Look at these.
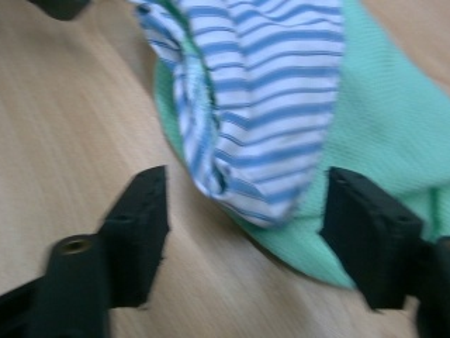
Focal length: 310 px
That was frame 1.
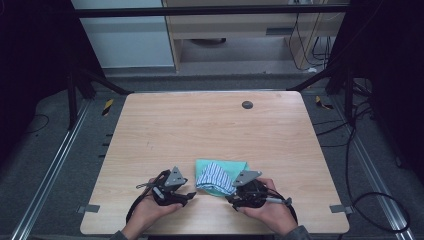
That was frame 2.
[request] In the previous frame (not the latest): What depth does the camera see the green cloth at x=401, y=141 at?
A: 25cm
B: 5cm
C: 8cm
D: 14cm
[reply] D
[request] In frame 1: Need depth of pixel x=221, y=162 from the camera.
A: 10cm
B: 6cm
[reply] A
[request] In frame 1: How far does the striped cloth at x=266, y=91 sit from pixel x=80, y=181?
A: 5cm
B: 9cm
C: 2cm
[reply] B
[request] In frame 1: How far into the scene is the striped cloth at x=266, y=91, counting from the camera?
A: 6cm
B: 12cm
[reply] B
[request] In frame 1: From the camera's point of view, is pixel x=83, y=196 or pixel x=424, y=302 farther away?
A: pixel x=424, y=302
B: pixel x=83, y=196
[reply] B
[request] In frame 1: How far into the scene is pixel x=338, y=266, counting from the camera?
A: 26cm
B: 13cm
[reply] B
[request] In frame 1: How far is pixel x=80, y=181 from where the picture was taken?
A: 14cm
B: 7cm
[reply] A
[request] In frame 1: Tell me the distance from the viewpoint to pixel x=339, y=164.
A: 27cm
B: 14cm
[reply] B
